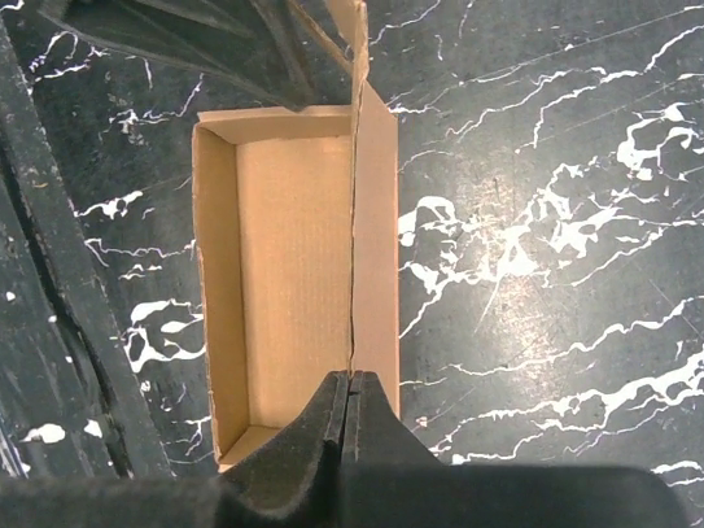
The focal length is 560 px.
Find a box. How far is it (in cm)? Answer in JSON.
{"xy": [296, 169], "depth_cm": 30.6}
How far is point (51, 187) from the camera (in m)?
0.34
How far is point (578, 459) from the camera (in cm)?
33.3
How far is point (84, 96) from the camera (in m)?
0.32
